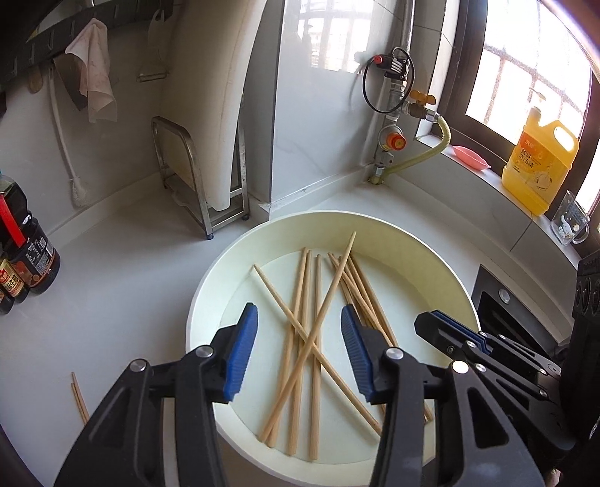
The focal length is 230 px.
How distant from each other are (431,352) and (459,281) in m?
0.091

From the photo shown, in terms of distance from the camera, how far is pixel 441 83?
35.0 centimetres

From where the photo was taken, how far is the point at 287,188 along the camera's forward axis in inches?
14.05

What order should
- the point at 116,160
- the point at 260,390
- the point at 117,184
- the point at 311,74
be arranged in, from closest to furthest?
the point at 260,390
the point at 311,74
the point at 116,160
the point at 117,184

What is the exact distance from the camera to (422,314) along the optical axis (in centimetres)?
14.5

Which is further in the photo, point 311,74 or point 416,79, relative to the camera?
point 416,79

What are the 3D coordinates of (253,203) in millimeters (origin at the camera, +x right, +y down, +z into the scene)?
(-72, -76, 355)

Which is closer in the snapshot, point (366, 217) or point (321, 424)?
point (321, 424)

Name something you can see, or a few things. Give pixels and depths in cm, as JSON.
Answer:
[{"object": "worktop", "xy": [112, 299], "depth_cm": 24.5}, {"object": "basin", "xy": [423, 247], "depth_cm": 25.8}]

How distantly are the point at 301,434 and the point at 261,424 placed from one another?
3.7cm

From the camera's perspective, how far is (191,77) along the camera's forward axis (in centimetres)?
20.8

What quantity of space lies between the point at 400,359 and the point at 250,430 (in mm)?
169

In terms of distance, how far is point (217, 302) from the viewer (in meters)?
0.221

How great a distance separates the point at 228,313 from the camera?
23.6cm

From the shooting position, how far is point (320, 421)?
0.168 m

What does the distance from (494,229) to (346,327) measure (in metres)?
0.477

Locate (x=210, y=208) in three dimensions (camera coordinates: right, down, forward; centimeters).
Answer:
(-13.5, -6.7, 32.9)

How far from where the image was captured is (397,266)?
29.7 centimetres
